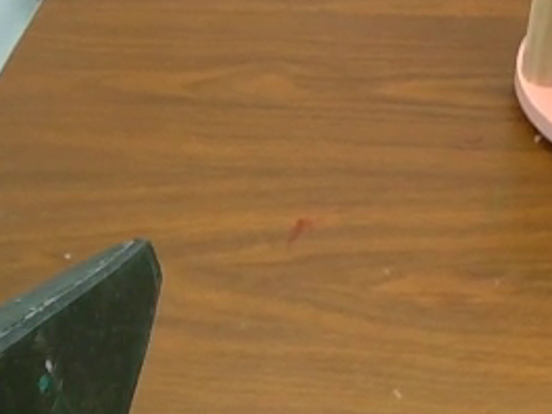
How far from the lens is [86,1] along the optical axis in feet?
2.253

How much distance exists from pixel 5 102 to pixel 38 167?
0.244 feet

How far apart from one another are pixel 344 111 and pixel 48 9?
269 millimetres

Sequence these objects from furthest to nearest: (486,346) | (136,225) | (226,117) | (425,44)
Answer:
(425,44)
(226,117)
(136,225)
(486,346)

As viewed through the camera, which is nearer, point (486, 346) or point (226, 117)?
point (486, 346)

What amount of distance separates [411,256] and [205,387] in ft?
0.450

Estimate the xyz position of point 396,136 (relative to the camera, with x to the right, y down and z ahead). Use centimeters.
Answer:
(8.3, -4.9, 55.3)

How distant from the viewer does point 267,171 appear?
541 mm

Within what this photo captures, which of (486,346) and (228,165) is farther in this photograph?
(228,165)

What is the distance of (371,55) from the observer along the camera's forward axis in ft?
2.016

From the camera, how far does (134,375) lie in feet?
0.491

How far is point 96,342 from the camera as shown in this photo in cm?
13.1

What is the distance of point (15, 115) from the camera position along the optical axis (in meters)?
0.597

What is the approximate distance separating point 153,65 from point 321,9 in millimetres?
142

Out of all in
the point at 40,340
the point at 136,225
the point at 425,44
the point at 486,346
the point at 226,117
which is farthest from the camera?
the point at 425,44

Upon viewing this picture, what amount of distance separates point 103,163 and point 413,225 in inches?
8.16

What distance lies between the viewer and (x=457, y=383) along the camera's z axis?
0.427 m

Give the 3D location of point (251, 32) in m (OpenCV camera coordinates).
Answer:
(-0.019, -0.137, 0.643)

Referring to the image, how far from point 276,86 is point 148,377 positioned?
23.8 cm

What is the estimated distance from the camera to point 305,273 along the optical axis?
48.4 centimetres

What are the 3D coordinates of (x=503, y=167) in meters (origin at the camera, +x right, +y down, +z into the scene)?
(0.150, -0.026, 0.525)

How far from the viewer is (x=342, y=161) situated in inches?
21.28

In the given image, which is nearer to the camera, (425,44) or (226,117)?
(226,117)
